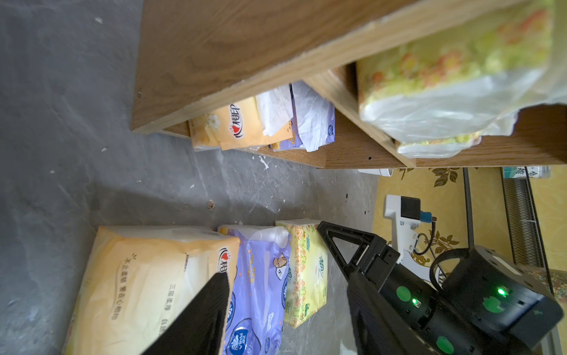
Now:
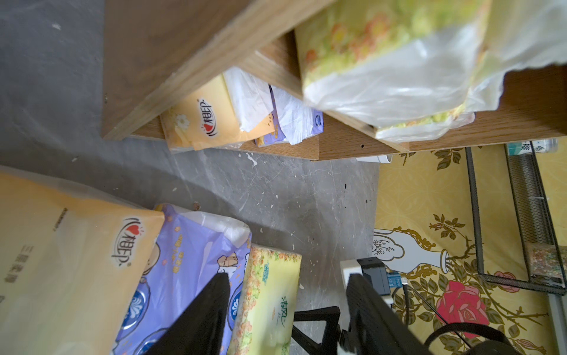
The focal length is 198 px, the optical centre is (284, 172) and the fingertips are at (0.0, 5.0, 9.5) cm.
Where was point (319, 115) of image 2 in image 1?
[333, 125]
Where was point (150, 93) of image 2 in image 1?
[209, 94]
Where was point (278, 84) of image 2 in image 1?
[330, 97]
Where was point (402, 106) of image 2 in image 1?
[436, 126]
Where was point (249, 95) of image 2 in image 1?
[274, 101]
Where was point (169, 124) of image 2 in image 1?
[197, 123]
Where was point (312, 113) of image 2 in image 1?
[327, 123]
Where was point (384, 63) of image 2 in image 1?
[451, 92]
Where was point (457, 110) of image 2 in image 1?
[477, 133]
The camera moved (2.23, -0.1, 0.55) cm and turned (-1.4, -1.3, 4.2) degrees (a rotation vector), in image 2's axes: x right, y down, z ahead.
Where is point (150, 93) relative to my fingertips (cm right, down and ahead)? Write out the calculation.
In image 1: (209, 94)
Lens distortion: small
With the camera's turn undone = (209, 94) rotated by (1.4, 1.3, -4.2) degrees = (208, 95)
Shift in x = 208 − 150 = 58 px
Pixels from centre = 208 − 284 = -76 px
Depth = (focal length × move right − pixels from centre × move ahead) / shift = (198 × 2.23 − (-76) × 0.55) / 58 = (441.54 − (-41.8)) / 58 = 483.34 / 58 = 8.3 cm
Right of the camera ≈ -5.7 cm
Down from the camera ≈ -3.1 cm
From the fingertips = (right, down, depth) − fingertips = (-5.7, -3.1, 8.3) − (0.0, 5.0, 9.5) = (-5.7, -8.1, -1.2) cm
Between the fingers? no
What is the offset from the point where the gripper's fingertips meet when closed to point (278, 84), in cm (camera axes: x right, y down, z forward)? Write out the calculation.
In image 1: (330, 97)
Lens distortion: small
With the camera's turn undone = (330, 97) rotated by (1.4, 1.3, -4.2) degrees = (329, 88)
Shift in x = 329 − 278 = 51 px
Pixels from centre = 329 − 284 = 45 px
Depth = (focal length × move right − pixels from centre × move ahead) / shift = (198 × 2.23 − 45 × 0.55) / 51 = (441.54 − 24.75) / 51 = 416.79 / 51 = 8.2 cm
Right of the camera ≈ -0.3 cm
Down from the camera ≈ -3.4 cm
From the fingertips = (right, down, depth) − fingertips = (-0.3, -3.4, 8.2) − (0.0, 5.0, 9.5) = (-0.3, -8.4, -1.3) cm
Between the fingers? no
